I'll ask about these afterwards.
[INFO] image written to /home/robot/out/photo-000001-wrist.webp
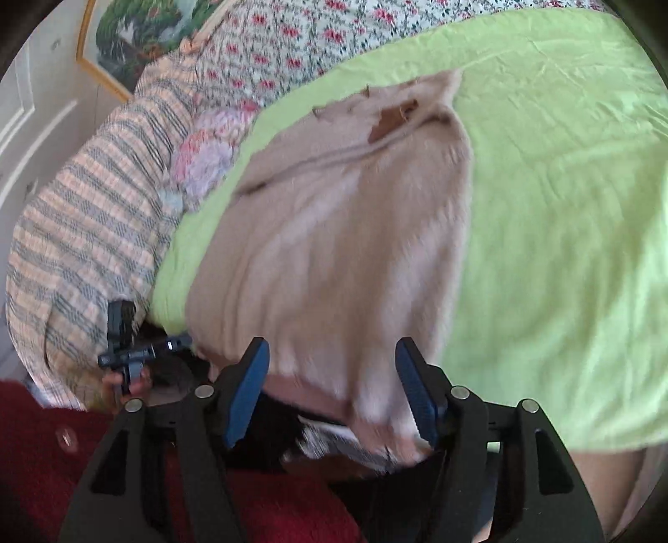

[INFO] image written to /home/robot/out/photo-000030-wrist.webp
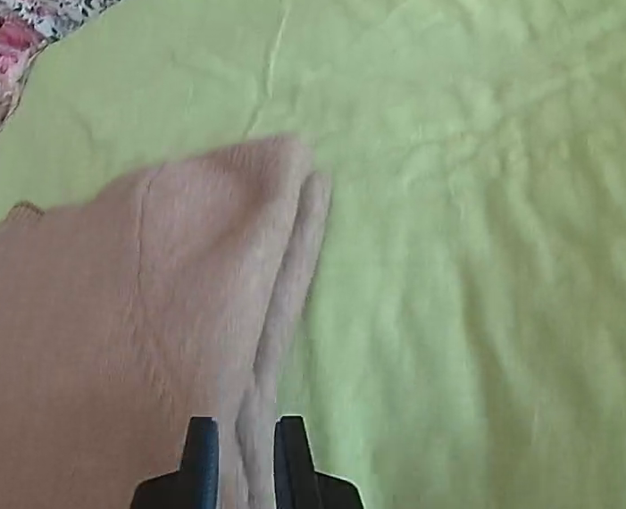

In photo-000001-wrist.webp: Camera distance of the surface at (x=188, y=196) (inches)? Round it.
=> 29 inches.
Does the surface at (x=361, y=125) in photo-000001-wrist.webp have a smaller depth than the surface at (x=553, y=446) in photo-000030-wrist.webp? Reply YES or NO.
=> NO.
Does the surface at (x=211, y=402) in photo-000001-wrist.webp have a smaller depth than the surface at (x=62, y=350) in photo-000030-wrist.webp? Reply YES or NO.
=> YES.
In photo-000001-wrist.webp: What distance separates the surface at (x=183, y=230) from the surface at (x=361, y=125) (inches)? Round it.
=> 24 inches.
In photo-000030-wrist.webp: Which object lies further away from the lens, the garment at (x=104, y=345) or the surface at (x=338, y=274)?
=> The surface at (x=338, y=274).
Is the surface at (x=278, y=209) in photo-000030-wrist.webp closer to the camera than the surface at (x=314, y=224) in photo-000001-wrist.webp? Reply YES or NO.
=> YES.
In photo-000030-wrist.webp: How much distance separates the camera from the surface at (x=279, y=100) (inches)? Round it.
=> 14 inches.
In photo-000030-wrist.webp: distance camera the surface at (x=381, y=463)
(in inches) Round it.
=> 7 inches.
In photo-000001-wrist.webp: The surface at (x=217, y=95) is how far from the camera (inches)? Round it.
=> 28 inches.
